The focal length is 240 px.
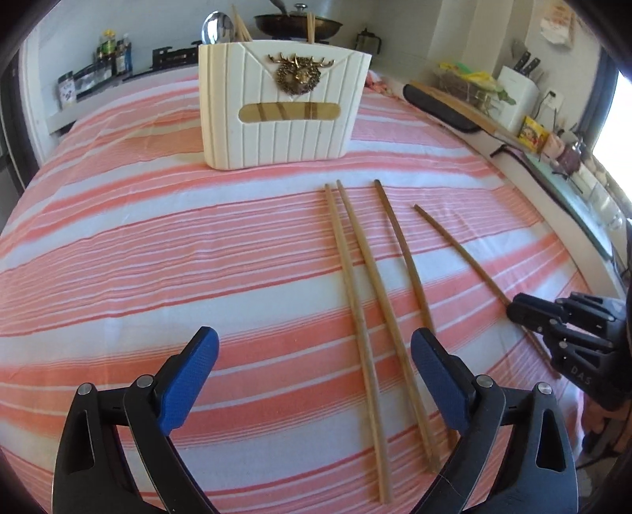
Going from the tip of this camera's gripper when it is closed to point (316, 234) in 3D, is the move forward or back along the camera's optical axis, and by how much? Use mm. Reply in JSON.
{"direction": "forward", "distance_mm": 47}

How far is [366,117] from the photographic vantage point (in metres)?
0.366

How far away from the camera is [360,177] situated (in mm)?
234

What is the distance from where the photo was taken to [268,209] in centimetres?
18.6

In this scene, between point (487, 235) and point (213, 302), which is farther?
point (487, 235)

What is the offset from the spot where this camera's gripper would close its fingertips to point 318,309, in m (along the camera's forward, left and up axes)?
(0.010, -0.003, 0.007)

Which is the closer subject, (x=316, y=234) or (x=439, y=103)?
(x=316, y=234)

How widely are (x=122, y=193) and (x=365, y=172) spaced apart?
9.82 inches

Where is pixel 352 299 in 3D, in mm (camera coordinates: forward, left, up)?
(146, -24, -23)

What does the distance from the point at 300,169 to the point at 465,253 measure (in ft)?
0.576

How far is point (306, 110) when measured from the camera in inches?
7.59

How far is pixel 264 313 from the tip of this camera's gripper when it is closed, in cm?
2.8

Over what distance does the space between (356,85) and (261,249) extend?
0.178 meters

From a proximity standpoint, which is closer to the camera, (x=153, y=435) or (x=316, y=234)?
(x=153, y=435)

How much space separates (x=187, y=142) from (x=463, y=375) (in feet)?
1.067

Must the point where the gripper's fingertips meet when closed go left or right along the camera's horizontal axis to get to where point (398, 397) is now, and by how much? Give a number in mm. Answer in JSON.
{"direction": "right", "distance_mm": 46}

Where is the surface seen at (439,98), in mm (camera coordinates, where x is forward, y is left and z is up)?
(429, -299, 389)

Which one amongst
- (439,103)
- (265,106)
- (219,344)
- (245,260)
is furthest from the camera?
(439,103)

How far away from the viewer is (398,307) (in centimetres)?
14.7

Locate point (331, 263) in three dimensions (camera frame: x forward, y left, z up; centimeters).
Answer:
(16.3, -1.2, -0.1)

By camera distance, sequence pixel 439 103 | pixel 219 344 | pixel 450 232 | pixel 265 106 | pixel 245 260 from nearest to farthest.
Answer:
pixel 219 344 → pixel 245 260 → pixel 265 106 → pixel 450 232 → pixel 439 103

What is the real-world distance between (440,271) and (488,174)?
0.948 feet

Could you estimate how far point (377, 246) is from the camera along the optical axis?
177mm

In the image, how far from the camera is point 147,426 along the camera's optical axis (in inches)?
1.73

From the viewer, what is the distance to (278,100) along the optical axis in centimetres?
17.5

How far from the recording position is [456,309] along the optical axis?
154mm

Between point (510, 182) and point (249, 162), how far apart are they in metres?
0.446
